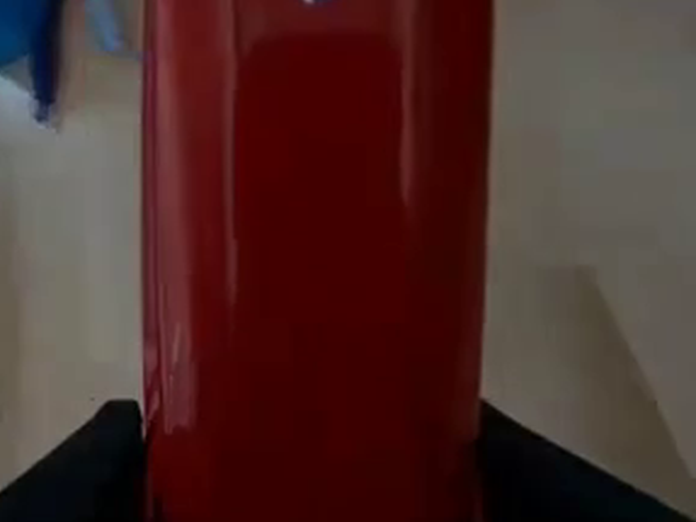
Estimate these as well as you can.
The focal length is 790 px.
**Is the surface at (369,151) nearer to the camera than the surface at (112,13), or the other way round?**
The surface at (369,151).

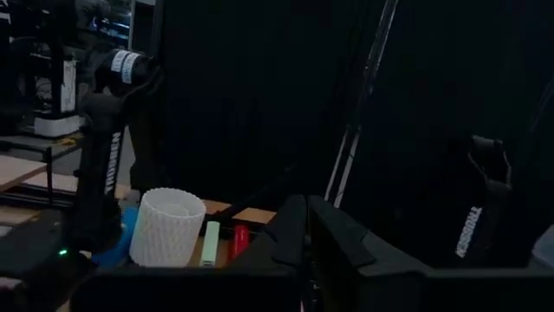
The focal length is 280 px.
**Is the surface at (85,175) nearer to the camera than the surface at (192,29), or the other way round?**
The surface at (85,175).

